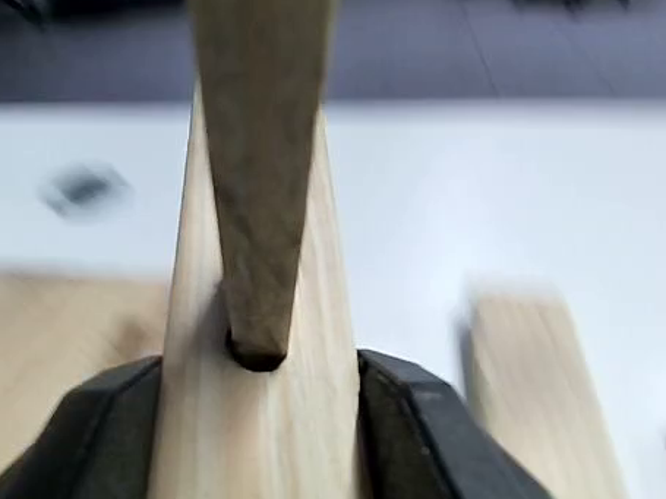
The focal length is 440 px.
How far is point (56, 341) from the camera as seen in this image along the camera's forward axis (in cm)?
17.4

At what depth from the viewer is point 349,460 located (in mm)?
78

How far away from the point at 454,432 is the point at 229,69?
0.182 ft

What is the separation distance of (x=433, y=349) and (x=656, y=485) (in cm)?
8.7

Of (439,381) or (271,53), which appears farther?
(439,381)

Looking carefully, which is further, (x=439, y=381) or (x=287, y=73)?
(x=439, y=381)

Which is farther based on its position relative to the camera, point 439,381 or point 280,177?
point 439,381

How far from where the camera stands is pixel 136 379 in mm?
73

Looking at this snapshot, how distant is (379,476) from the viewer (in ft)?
0.249

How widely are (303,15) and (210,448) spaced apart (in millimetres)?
69

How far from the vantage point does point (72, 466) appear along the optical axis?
5.3cm

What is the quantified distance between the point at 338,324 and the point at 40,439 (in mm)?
60

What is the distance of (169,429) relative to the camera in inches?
3.05

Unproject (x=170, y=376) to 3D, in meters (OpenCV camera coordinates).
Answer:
(-0.033, 0.026, 0.084)

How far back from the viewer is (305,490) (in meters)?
0.073

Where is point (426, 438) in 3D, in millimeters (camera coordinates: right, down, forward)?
(13, 27, 63)

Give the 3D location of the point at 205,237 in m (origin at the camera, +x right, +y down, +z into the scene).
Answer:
(-0.032, -0.003, 0.109)

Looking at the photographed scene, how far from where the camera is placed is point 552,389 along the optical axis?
16.3 centimetres

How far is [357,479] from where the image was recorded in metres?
0.077

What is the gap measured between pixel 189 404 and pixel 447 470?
0.160 feet

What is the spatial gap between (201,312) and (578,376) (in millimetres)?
143
